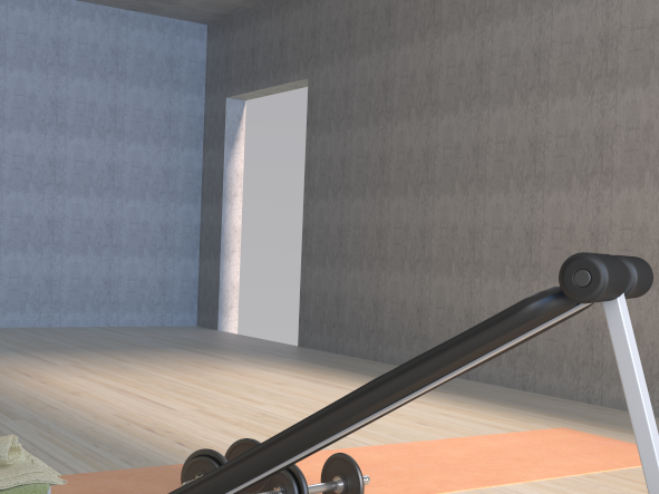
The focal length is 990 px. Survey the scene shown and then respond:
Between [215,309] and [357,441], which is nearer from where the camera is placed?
[357,441]

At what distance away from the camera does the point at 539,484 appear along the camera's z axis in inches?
125

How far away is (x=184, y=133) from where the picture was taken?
9.19 metres

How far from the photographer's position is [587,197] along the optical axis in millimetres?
5115

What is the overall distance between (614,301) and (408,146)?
487 cm

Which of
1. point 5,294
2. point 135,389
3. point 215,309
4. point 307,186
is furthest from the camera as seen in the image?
point 215,309

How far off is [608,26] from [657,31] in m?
0.34

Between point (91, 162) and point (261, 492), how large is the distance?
6.35 m

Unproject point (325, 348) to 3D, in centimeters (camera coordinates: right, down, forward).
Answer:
(-3, 75, 731)

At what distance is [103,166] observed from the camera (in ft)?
28.9

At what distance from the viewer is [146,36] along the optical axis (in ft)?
29.5

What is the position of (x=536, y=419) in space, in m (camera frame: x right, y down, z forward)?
(0.96, 0.80, 4.47)

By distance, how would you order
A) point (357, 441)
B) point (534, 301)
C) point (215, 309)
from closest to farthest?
point (534, 301)
point (357, 441)
point (215, 309)

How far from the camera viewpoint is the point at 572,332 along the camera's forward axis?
5157mm

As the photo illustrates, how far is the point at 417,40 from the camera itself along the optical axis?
6.47 meters

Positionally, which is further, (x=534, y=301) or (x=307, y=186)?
(x=307, y=186)

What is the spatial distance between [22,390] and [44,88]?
4255mm

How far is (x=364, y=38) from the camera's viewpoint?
7017 millimetres

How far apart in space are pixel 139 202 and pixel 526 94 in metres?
4.44

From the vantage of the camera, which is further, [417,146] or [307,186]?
[307,186]

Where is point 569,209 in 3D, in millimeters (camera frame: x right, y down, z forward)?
(1284, -205, 5224)

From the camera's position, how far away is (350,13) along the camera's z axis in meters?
7.18

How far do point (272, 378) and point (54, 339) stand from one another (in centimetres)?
252
